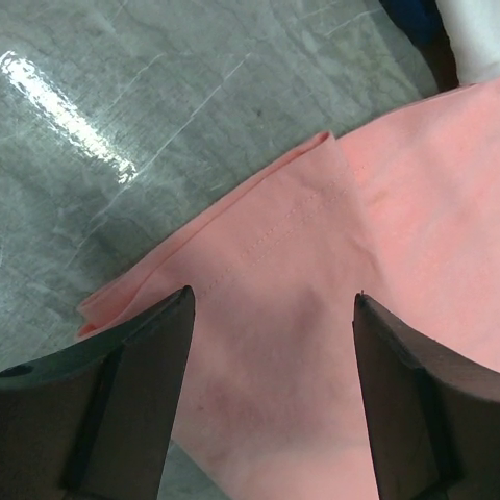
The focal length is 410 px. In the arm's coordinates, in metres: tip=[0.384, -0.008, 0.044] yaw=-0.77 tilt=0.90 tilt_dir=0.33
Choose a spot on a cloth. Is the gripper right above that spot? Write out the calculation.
Cloth: pixel (495, 35)
Spot straight below the gripper: (242, 287)
Offset right in the picture ≈ 0.092 m
Offset up in the picture ≈ 0.106 m
Picture right, in the arm's axes = (cos(yaw), sin(yaw)) = (cos(-0.77), sin(-0.77)) = (0.718, -0.696)
Picture up, in the arm's axes = (-sin(yaw), cos(yaw)) = (0.696, 0.718)
Move = offset right * picture right + offset up * picture up = 0.092 * (0.718, -0.696) + 0.106 * (0.696, 0.718) = (0.140, 0.012) m
Target = tip + move = (0.384, -0.008) + (0.140, 0.012) = (0.524, 0.004) m
Distance to move = sqrt(0.140^2 + 0.012^2) = 0.141 m
Lined up (within 0.02 m)? 0.141 >= 0.02, so no
